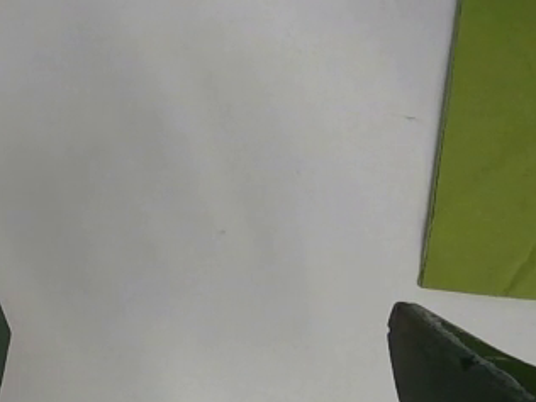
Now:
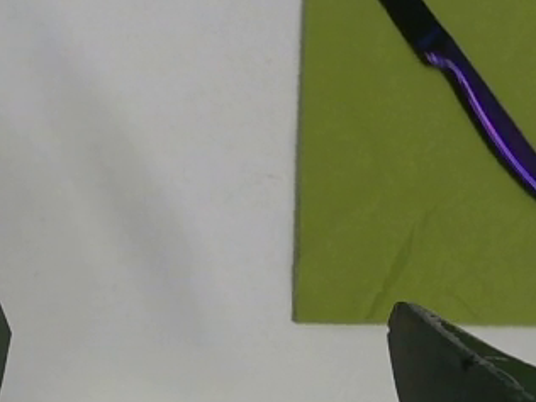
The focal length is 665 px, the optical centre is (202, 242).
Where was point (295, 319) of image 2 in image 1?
[422, 284]
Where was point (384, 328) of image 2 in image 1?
[525, 303]
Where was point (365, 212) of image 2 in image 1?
[519, 169]
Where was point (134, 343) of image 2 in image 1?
[241, 294]
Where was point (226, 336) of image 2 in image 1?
[342, 295]
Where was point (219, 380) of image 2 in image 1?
[329, 342]
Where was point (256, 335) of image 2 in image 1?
[376, 297]
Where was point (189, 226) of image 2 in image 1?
[311, 170]
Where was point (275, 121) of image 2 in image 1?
[423, 54]
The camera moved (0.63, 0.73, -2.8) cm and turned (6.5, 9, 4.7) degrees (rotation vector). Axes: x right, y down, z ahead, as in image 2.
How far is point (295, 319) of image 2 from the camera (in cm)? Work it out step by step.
Same point in image 1: (422, 284)
Lens distortion: small
Corrected for the turn = (422, 284) rotated by (-6.5, -9, -4.7) degrees = (319, 344)
Shift in y = 344 - 319 = 25 px
Pixels from centre = 344 - 242 = 102 px
Depth = (focal length * move down - pixels from centre * move ahead) / shift = (665 * 0.73 - 102 * (-2.8)) / 25 = (485.45 - (-285.6)) / 25 = 771.05 / 25 = 30.8 cm
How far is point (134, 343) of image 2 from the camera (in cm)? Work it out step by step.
Same point in image 1: (241, 294)
Lens distortion: small
Corrected for the turn = (241, 294) rotated by (-6.5, -9, -4.7) degrees = (143, 372)
Shift in y = 372 - 343 = 29 px
Pixels from centre = 372 - 242 = 130 px
Depth = (focal length * move down - pixels from centre * move ahead) / shift = (665 * 0.73 - 130 * (-2.8)) / 29 = (485.45 - (-364)) / 29 = 849.45 / 29 = 29.3 cm
